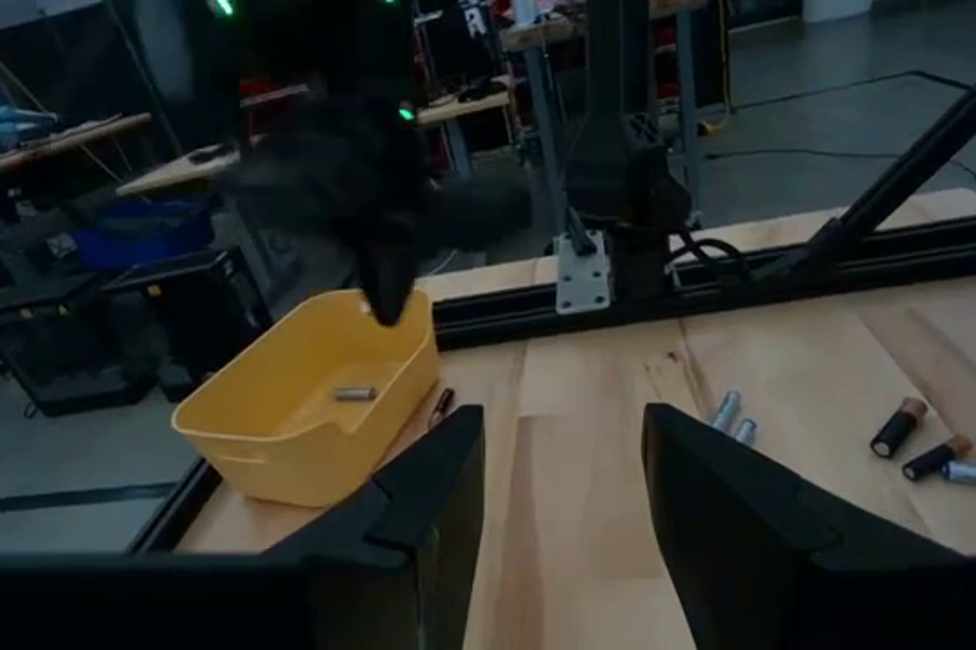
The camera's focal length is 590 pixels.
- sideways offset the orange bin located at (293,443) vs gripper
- 147 mm to the left.
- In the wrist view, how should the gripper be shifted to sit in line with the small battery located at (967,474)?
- Move the gripper 242 mm to the right and 129 mm down.
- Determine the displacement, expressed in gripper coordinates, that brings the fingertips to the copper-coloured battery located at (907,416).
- The hand-frame displacement from the fingertips to the copper-coloured battery located at (907,416) is 235 mm to the right, 117 mm down and 222 mm forward.
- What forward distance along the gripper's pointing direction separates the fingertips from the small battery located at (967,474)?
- Roughly 177 mm ahead of the tips.
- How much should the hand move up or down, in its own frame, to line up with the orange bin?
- Roughly 143 mm down.
